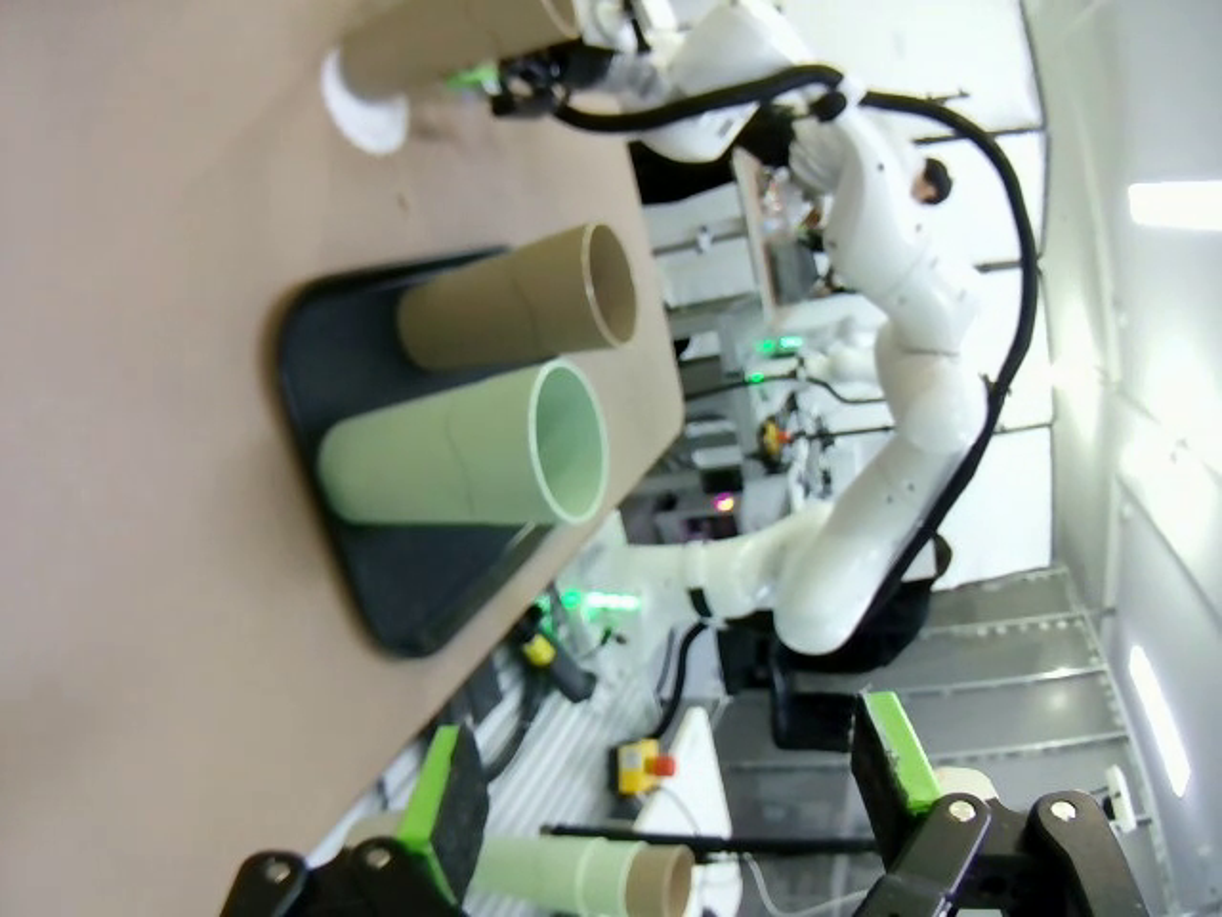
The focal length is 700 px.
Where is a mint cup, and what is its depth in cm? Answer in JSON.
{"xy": [503, 449], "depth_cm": 33.1}
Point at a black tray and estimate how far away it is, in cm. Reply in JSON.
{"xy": [417, 577], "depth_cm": 47.5}
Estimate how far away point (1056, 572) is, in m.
4.045
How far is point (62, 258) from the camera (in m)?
0.245
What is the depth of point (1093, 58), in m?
2.679
